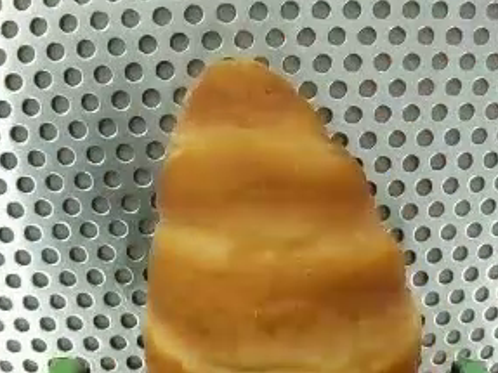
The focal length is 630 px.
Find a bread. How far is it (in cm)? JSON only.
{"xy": [283, 320], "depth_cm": 12.8}
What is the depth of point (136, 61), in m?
0.16
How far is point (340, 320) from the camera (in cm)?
13.1
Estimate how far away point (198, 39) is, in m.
0.16
